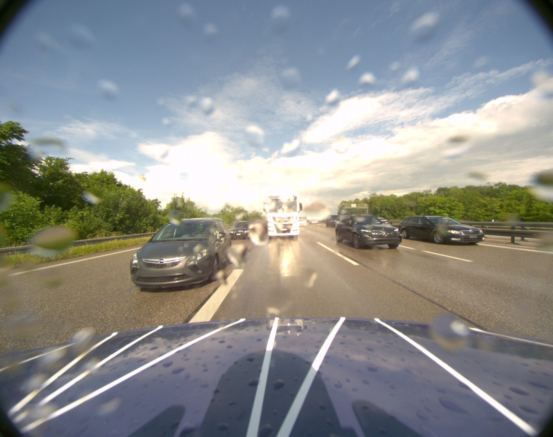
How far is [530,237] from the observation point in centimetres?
847

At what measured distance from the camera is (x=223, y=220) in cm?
4996

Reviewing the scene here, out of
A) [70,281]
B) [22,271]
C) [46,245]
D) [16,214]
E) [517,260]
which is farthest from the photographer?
[46,245]

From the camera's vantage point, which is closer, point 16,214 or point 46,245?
point 16,214

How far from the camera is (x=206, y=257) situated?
451cm

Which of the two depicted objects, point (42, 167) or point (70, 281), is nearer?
point (70, 281)

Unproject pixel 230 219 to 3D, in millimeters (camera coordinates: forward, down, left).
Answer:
(56675, -402, 13748)

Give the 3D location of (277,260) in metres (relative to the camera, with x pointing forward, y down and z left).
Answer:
(7.81, 1.61, 0.03)

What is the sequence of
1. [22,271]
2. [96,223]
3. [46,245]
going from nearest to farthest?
[22,271] → [46,245] → [96,223]

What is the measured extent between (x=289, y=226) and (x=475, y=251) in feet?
32.8

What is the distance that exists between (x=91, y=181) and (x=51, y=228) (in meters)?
13.6

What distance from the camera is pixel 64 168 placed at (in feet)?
57.8

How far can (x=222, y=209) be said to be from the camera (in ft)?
244

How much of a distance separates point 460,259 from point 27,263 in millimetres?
16729

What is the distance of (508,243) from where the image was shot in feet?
34.8

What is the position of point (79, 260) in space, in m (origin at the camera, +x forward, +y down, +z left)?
(9.48, 1.92, 9.66)

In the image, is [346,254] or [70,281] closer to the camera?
[70,281]

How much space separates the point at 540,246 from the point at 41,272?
70.0 feet

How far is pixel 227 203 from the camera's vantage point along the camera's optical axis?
76374 mm

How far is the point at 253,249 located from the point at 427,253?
8021mm

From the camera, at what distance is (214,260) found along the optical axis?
502 centimetres

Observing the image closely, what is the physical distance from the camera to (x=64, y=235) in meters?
11.8

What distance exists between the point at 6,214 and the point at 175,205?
1894 centimetres
